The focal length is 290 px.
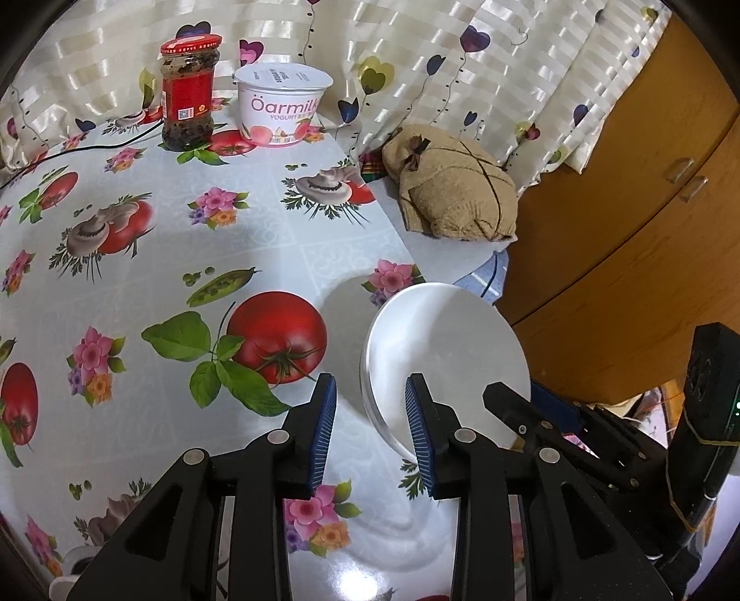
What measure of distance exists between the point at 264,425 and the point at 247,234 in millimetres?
149

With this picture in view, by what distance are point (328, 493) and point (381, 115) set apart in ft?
1.805

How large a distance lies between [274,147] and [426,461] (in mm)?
337

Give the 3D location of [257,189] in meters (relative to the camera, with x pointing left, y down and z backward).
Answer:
(0.106, -0.116, -0.240)

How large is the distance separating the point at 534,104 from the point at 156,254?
76.8 cm

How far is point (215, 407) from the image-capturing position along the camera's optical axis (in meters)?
0.148

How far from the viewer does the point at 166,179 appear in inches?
8.34

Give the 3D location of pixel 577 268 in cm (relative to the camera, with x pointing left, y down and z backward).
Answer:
(-59.1, -11.9, -63.6)

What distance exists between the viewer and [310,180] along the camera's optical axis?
0.269 m

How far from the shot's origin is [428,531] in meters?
0.149

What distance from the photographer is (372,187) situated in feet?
1.701

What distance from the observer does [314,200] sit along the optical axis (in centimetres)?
25.6

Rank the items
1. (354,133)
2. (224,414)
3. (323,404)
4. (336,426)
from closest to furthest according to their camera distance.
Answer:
(323,404) → (224,414) → (336,426) → (354,133)

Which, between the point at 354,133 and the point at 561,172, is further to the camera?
the point at 561,172

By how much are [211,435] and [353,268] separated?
16.3 cm

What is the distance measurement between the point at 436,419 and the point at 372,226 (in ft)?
0.678

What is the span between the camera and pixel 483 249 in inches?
21.72

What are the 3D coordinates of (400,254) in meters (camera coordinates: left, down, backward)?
(-0.029, -0.050, -0.250)

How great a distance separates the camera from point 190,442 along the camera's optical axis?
0.132m

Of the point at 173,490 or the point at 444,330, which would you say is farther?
the point at 444,330

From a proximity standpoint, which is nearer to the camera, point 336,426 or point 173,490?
point 173,490

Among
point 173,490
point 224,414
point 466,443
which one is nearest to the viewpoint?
point 173,490

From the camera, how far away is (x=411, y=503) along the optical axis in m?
0.157
